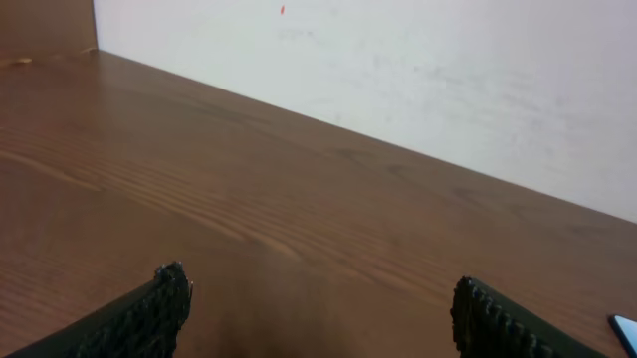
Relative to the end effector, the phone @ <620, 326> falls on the right.
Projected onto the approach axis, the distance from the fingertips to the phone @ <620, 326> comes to 0.171 meters.
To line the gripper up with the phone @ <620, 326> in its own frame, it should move 0.323 meters right and 0.222 meters down.
